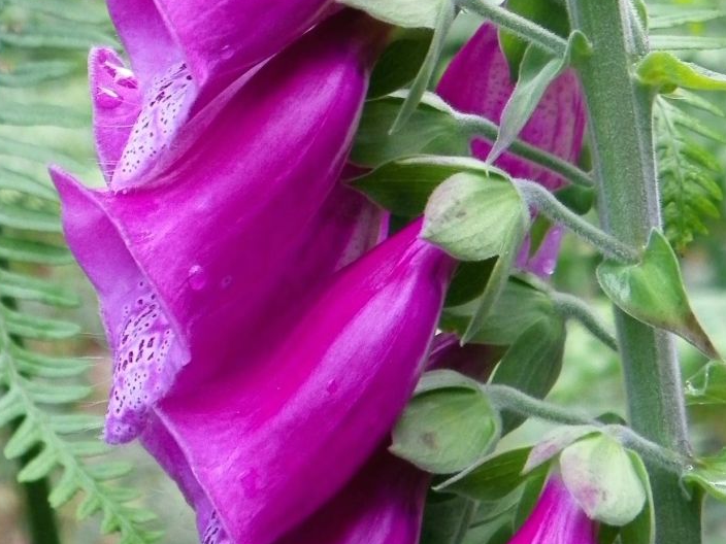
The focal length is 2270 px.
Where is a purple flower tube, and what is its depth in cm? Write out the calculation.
Location: (220, 221)
Edge pixels: (106, 433), (369, 28)
Span in the image = sqrt((369 - 106)**2 + (433 - 28)**2) = 483 px
Physical span ~ 4.9 cm
Distance from the camera = focal length * physical span / span in the image = 2270 * 4.9 / 483 = 23.0 cm
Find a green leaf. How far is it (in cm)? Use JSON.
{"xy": [703, 78], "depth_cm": 22.6}
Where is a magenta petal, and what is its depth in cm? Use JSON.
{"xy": [304, 410], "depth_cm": 22.5}
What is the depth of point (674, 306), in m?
0.222
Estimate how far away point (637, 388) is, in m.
0.240
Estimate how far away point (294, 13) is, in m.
0.224
